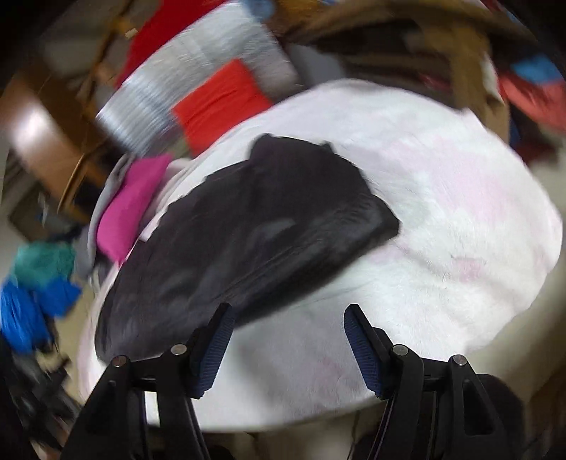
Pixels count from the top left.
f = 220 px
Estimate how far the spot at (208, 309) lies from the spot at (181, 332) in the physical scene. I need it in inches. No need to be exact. 2
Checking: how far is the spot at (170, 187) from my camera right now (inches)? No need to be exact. 25
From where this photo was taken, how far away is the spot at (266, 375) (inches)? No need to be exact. 7
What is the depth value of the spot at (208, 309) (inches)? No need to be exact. 7
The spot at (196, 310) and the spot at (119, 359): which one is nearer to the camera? spot at (119, 359)
